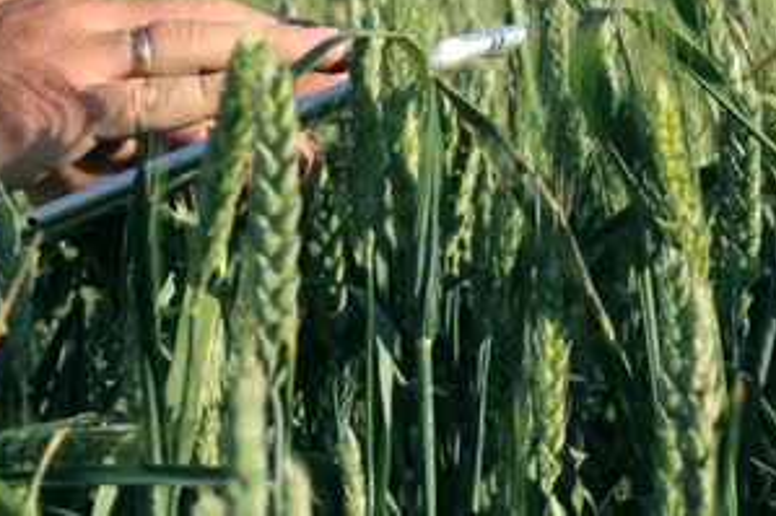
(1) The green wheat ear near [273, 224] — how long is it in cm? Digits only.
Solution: 9.5
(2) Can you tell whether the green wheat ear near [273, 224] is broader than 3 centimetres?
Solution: No.
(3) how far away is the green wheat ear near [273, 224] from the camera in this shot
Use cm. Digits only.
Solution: 86.2
